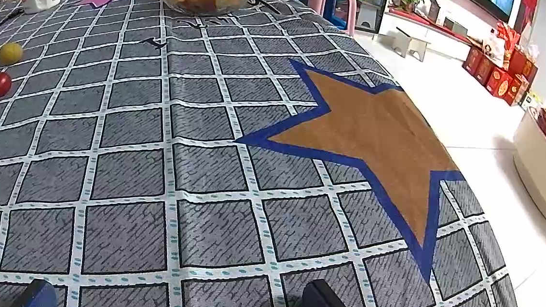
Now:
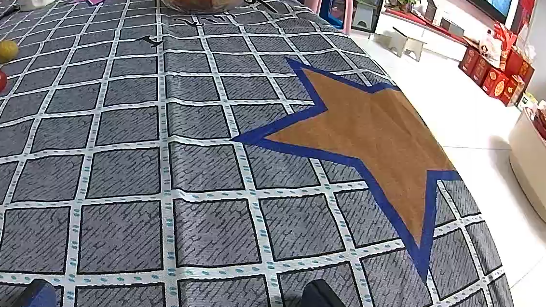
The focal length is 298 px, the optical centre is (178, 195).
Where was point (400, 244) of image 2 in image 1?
[403, 244]
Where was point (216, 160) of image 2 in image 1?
[220, 161]
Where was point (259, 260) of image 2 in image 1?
[262, 261]
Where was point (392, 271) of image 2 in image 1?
[396, 271]
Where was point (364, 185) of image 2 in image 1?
[367, 185]
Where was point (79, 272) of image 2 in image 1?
[84, 272]
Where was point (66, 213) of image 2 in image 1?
[70, 213]
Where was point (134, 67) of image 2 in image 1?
[138, 69]
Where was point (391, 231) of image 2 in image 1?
[395, 231]
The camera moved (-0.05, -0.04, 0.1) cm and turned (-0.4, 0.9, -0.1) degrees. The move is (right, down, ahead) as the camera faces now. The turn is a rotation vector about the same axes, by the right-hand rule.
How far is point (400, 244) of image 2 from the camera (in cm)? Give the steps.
Match in image 1: (403, 244)
Lens distortion: too large to triangulate
Estimated depth ≈ 12.0 cm
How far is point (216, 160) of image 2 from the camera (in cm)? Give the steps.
Match in image 1: (220, 161)
Lens distortion: small
Corrected for the turn = (220, 161) rotated by (0.4, -0.9, 0.1) degrees = (215, 159)
Shift in x = 215 - 216 = -1 px, too small to triangulate
Estimated depth ≈ 15.7 cm
